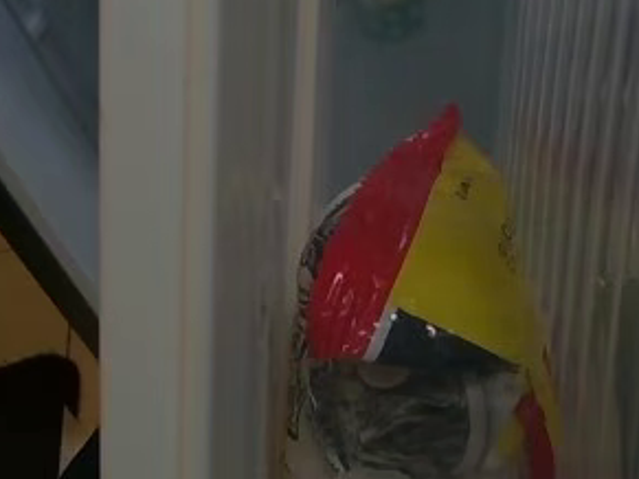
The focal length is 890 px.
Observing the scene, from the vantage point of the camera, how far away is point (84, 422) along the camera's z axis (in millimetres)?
993

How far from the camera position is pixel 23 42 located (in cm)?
67.5

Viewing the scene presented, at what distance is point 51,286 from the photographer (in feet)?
2.31

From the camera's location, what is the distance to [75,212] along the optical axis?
686 mm

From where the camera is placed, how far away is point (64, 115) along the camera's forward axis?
72.2cm

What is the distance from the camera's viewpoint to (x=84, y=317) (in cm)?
74.1

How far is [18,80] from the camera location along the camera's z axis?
2.131 feet
